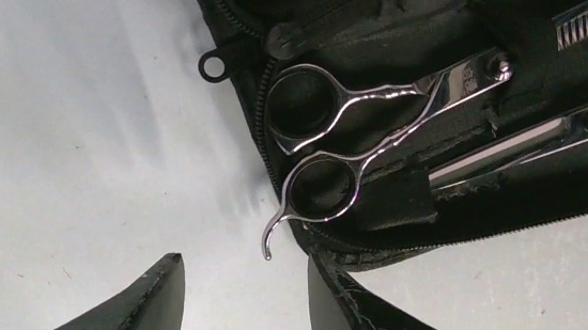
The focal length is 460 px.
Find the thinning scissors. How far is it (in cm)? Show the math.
Pixel: (474, 76)
Endpoints: (267, 224), (508, 60)
Size in pixels = sqrt((508 - 267)^2 + (224 - 60)^2) = 292 px
Physical size: about 9.7 cm
Depth = focal length * physical size / size in pixels = 460 * 9.7 / 292 = 15.3 cm
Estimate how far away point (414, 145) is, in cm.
15.8
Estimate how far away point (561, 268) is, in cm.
19.0
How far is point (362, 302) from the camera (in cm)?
10.0
